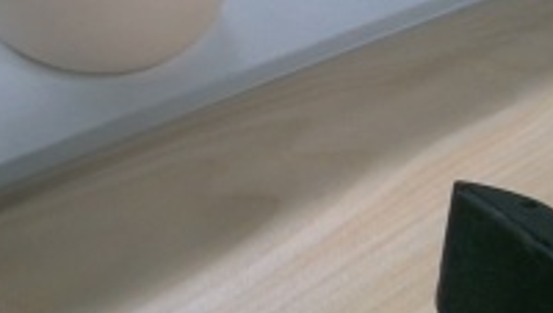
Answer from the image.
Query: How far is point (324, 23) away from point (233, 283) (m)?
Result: Estimated: 0.105 m.
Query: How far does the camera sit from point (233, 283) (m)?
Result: Roughly 0.170 m from the viewpoint.
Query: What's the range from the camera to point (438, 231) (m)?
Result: It's about 0.203 m away.
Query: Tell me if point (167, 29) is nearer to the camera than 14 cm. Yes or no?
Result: no
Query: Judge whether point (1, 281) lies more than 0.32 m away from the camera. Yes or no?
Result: no
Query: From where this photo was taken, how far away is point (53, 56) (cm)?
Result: Roughly 17.2 cm from the viewpoint.
